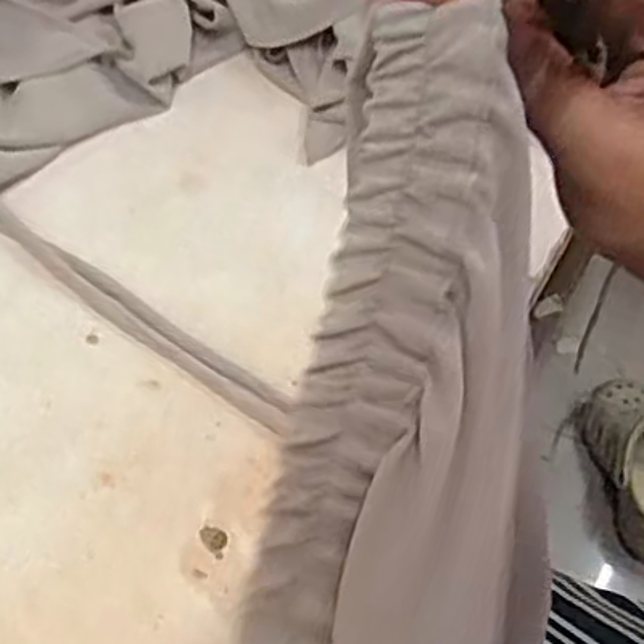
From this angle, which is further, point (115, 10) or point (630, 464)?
point (630, 464)

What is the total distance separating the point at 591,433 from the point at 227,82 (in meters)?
0.809

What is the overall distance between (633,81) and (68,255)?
0.351m

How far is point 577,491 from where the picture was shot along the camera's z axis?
127.9 cm

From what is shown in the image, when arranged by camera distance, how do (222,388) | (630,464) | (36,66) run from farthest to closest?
(630,464) > (36,66) > (222,388)

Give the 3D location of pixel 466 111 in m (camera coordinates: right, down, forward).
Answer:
(0.034, -0.048, 0.225)

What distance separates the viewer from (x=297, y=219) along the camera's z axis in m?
0.520

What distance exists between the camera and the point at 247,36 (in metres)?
0.611

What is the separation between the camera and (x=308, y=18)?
58.6cm

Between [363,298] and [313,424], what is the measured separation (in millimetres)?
33

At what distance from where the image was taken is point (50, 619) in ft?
1.352

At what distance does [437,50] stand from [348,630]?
0.473ft

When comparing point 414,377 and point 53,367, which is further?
point 53,367

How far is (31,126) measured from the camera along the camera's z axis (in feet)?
1.885

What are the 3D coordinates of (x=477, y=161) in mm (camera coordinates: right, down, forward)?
(36, -37, 225)

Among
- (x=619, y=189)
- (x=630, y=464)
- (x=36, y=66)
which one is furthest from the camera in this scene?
(x=630, y=464)

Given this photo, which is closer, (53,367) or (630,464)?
(53,367)

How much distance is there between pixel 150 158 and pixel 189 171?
0.027 metres

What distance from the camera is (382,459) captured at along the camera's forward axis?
0.746ft

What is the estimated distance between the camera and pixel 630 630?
1.737 ft

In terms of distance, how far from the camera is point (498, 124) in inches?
8.84

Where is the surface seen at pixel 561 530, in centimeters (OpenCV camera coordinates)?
(33.5, 29.2, 129.0)

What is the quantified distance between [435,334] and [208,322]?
11.22 inches
